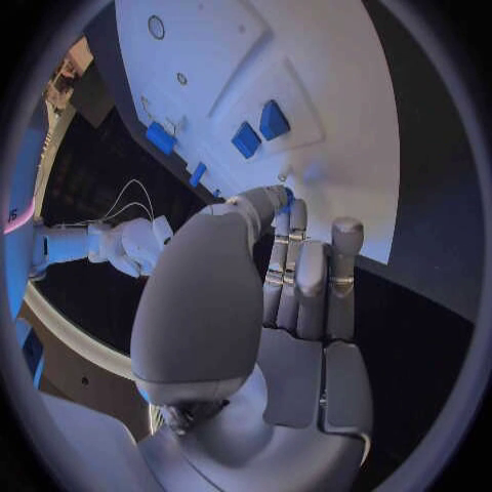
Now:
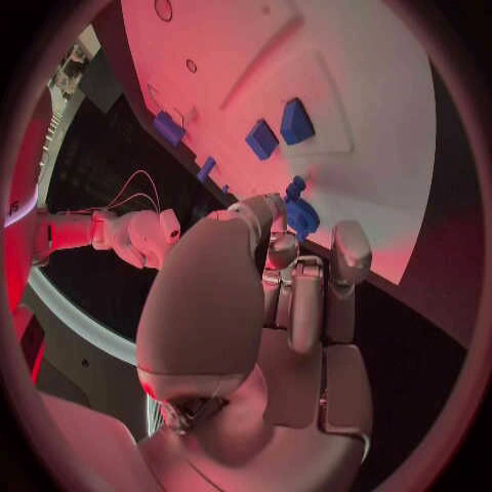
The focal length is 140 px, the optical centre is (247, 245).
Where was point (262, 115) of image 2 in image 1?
[245, 118]
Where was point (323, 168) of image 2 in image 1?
[301, 160]
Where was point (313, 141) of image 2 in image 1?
[289, 136]
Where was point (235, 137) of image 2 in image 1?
[222, 141]
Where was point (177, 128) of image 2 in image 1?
[169, 137]
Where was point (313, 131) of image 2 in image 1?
[288, 127]
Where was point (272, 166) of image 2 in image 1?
[256, 164]
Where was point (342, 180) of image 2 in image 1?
[320, 168]
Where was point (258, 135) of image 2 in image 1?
[243, 136]
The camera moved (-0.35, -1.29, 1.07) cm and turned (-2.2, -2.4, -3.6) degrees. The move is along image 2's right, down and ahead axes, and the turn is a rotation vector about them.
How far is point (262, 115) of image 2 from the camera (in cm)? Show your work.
Match in image 1: (245, 118)
Lens distortion: too large to triangulate
Depth by eye ≈ 8.9 cm
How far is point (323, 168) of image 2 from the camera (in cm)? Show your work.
Match in image 1: (301, 160)
Lens distortion: too large to triangulate
Depth by eye ≈ 9.6 cm
